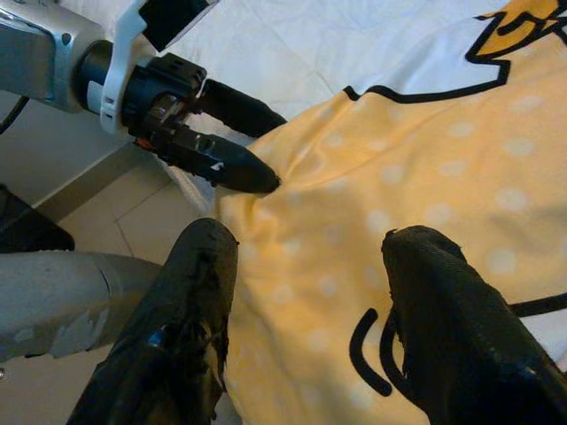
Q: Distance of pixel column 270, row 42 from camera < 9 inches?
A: No.
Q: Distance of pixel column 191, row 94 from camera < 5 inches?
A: No.
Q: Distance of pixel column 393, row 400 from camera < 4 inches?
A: No.
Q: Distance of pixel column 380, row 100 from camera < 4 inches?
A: No.
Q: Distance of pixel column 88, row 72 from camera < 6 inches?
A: No.
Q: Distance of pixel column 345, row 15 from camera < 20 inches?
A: Yes.
